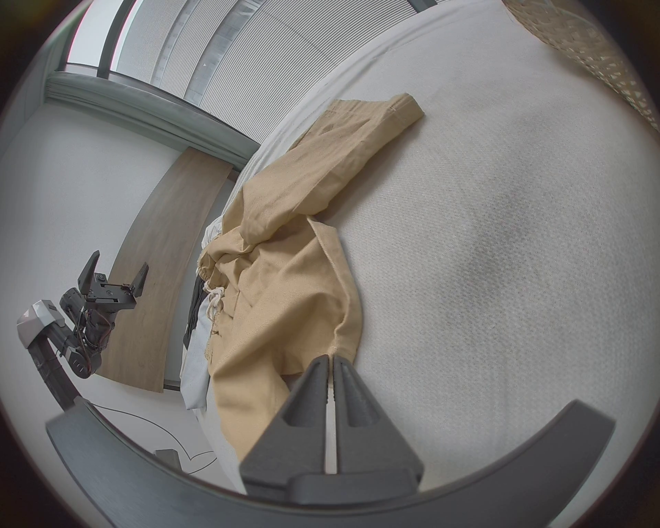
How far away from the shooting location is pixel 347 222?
0.442ft

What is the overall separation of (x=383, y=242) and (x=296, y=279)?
5.9cm

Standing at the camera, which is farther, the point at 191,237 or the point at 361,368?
the point at 191,237

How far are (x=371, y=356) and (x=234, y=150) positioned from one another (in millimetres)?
1458

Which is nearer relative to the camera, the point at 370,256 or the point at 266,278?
the point at 370,256

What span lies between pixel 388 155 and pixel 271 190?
0.121 m

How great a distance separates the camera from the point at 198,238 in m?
0.876

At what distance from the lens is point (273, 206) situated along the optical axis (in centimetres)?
16.2

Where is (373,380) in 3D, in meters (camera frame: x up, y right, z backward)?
(-0.060, 0.023, -0.081)

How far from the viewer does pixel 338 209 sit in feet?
0.485

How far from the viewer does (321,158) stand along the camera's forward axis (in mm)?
157

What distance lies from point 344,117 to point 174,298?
3.330 feet

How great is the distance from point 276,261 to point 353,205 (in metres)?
0.097

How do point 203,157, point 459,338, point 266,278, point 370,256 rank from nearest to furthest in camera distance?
point 459,338, point 370,256, point 266,278, point 203,157

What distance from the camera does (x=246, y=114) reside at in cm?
89.7

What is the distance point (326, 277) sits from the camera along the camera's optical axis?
10.9 cm

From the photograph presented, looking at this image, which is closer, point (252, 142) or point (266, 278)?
point (266, 278)

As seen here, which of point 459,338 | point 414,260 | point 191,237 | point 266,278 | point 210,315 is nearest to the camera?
point 459,338

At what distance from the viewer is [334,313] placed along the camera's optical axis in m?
0.100

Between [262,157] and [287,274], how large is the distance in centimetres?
72.2

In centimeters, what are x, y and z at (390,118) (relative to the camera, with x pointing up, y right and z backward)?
(10.8, 4.5, -10.4)

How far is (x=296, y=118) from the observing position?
452mm

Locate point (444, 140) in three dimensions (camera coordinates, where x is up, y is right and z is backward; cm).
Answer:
(8.0, 7.5, -8.8)
